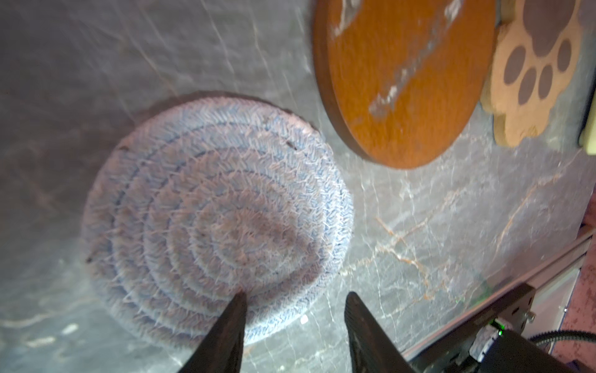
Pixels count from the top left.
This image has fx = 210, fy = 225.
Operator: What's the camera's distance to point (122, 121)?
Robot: About 2.7 in.
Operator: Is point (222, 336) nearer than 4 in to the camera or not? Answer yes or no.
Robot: Yes.
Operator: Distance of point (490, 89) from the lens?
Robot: About 5.3 in.
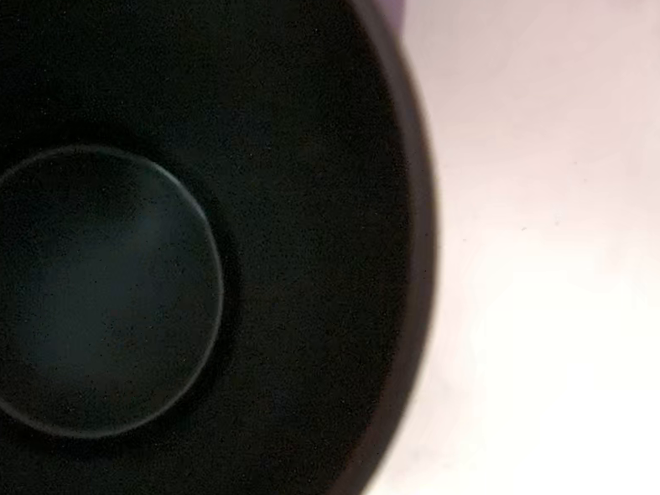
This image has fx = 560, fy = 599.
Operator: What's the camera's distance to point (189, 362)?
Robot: About 5.2 in.
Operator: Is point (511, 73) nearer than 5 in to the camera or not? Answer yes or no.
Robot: No.
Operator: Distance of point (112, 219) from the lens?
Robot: About 5.1 in.
